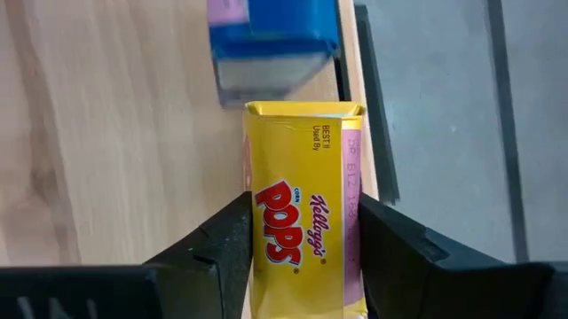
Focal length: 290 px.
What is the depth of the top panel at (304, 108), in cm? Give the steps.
Real size ≈ 3.7 cm
Edge pixels: (248, 108), (365, 109)
Apparent size = sqrt((365 - 248)^2 + (109 - 108)^2) = 117 px
Depth = focal length * real size / apparent size = 290 * 3.7 / 117 = 9.2 cm
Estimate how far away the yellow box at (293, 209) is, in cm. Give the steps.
Real size ≈ 3.2 cm
Edge pixels: (253, 210), (357, 209)
Apparent size = sqrt((357 - 253)^2 + (210 - 209)^2) = 104 px
Depth = focal length * real size / apparent size = 290 * 3.2 / 104 = 8.9 cm
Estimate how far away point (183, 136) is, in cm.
20.2
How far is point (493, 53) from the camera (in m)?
1.23
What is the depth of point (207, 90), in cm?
20.4
